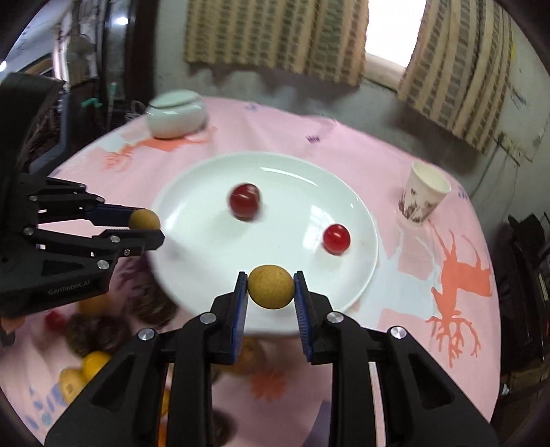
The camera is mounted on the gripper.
From this vantage point, how far off is the small yellow-green round fruit at x=270, y=283 in inches?
4.0 in
How wide do my fingers need to spread to hold the small yellow-green round fruit at x=270, y=283 in inches?
0.9 in
How far is the cherry tomato at x=337, y=239 from me, looking through this camera in inches?
8.6 in
Can you estimate how far the small yellow-green round fruit at x=270, y=283 is from the cherry tomato at x=337, y=239 in inches?
5.3 in
